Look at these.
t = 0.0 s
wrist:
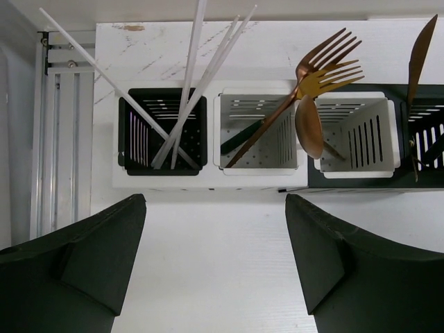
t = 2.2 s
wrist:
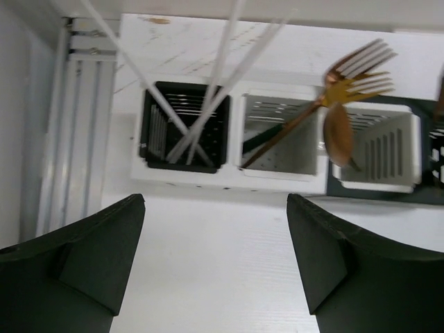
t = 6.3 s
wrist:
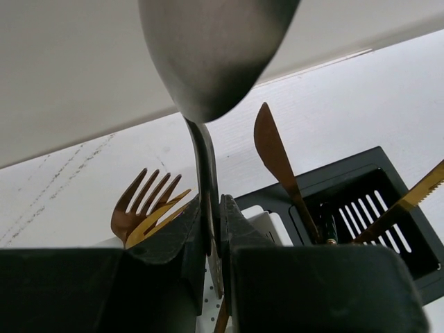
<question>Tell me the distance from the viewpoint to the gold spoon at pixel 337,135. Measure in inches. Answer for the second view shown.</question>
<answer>It's 7.5 inches away.</answer>
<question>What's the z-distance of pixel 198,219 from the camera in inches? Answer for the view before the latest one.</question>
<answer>It's about 14.9 inches away.</answer>
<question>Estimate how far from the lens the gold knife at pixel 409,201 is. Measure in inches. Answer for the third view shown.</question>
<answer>That's 7.1 inches.</answer>
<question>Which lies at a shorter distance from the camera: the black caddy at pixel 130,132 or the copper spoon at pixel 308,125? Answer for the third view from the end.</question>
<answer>the copper spoon</answer>
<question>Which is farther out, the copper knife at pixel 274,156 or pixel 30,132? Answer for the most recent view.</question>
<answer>Pixel 30,132, it's more distant.</answer>
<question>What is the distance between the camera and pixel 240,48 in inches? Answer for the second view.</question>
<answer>Approximately 16.1 inches.</answer>
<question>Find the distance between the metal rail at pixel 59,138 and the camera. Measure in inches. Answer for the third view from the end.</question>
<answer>16.0 inches or so.</answer>
